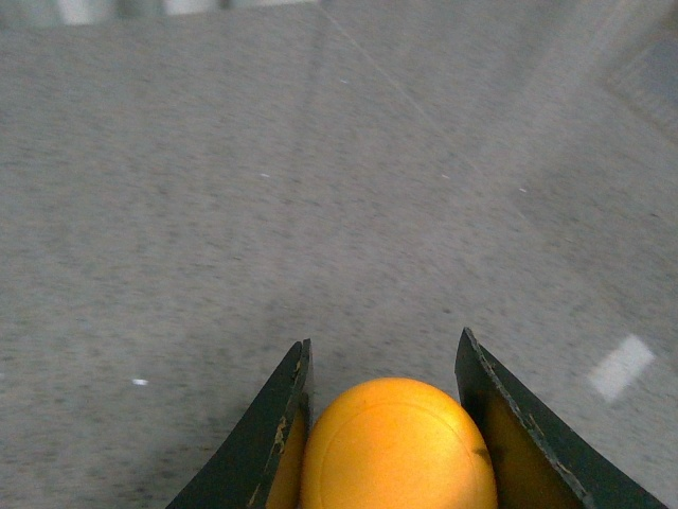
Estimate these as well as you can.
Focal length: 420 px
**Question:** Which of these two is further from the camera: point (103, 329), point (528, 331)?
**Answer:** That's point (528, 331).

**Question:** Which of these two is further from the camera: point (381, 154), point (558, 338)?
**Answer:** That's point (381, 154).

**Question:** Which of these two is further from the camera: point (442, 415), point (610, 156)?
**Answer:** That's point (610, 156).

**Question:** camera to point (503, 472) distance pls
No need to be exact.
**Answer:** It's roughly 7 centimetres from the lens.

